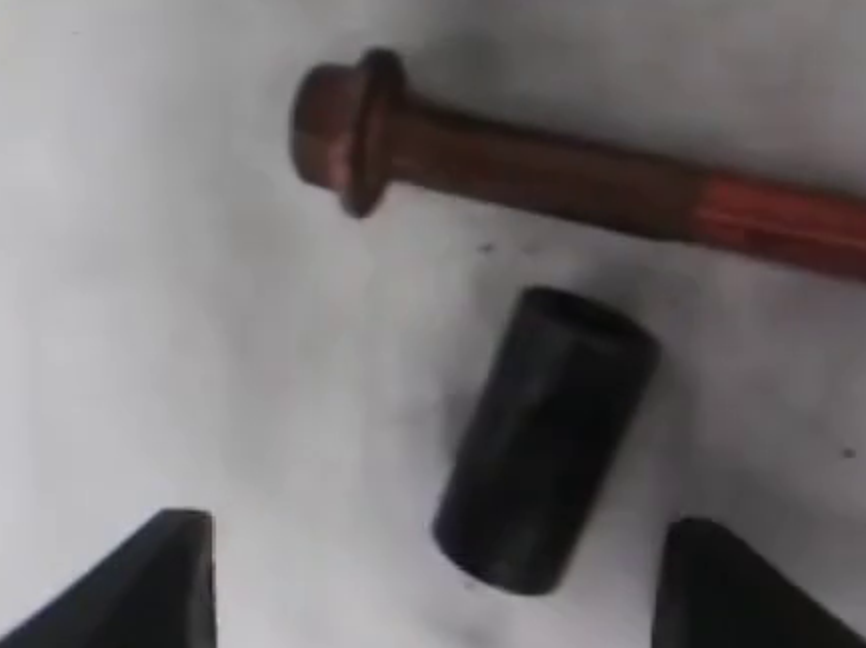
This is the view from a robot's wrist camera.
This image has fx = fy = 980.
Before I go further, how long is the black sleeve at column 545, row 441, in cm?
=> 3.6cm.
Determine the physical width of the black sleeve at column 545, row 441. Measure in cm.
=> 1.7cm.
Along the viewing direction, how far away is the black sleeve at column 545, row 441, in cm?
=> 11.1cm.
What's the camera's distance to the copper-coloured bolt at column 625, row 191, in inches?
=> 4.3in.
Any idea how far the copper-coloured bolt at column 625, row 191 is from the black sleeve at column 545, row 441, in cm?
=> 2.9cm.
